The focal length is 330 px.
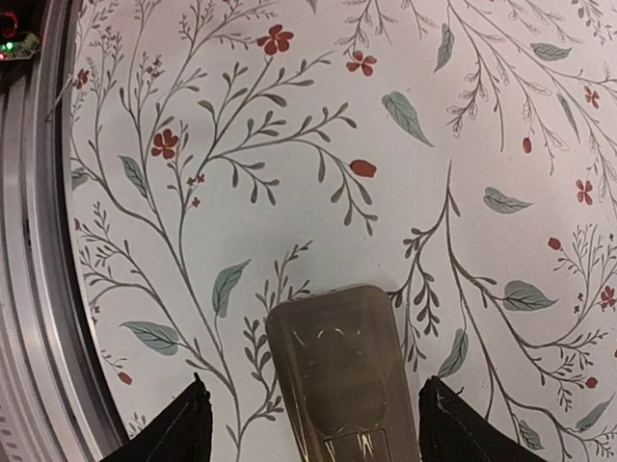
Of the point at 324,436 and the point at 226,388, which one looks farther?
the point at 226,388

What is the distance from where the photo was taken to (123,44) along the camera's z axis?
160 mm

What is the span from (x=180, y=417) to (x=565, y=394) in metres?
0.175

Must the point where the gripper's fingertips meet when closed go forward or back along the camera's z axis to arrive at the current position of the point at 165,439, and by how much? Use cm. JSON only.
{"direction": "back", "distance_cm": 3.2}

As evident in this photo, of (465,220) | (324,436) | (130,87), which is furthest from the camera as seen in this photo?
(130,87)

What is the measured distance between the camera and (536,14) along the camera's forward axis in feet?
0.458

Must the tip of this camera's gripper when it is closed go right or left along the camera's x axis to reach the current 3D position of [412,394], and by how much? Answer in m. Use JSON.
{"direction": "right", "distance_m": 0.043}

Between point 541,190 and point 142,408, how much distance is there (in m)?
0.226

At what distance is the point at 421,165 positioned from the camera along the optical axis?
13.7 cm

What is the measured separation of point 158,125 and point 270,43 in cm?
7.1

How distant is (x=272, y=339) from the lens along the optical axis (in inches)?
4.64

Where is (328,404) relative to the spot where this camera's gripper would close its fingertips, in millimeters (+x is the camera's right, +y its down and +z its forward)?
(5, 12, 15)

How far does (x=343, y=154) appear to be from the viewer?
14.0 cm

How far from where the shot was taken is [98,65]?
0.160 meters

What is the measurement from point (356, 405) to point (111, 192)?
152 mm

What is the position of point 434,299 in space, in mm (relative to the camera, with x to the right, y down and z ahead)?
(53, 30, 131)

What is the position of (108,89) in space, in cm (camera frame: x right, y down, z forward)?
(-11.8, -8.2, 15.6)

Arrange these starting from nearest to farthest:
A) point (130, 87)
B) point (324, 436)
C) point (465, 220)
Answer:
point (324, 436) → point (465, 220) → point (130, 87)

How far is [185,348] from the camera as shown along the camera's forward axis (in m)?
0.138

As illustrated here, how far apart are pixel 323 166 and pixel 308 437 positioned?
11.2cm

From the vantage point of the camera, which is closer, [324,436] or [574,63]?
[324,436]

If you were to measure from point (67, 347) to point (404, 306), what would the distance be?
0.183 meters

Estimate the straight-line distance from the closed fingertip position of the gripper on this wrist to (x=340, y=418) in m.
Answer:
0.024

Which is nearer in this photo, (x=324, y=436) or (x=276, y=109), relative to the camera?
(x=324, y=436)

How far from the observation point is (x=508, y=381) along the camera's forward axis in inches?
4.84

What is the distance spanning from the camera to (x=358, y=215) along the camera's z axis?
0.137m

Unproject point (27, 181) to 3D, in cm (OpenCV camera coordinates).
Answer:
(-18.3, -3.1, 15.7)
